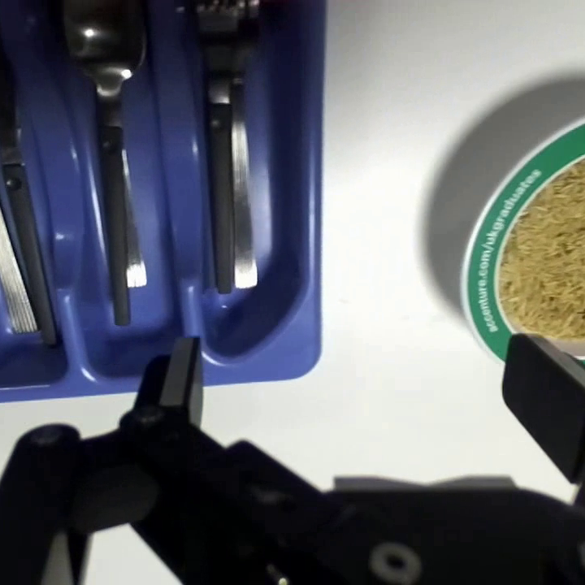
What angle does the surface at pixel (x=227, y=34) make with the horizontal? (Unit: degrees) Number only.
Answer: 6
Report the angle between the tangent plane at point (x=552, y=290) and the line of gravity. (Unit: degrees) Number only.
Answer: 86
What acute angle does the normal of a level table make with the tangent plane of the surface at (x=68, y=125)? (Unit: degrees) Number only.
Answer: 80
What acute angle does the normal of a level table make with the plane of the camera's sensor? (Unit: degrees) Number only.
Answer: 65
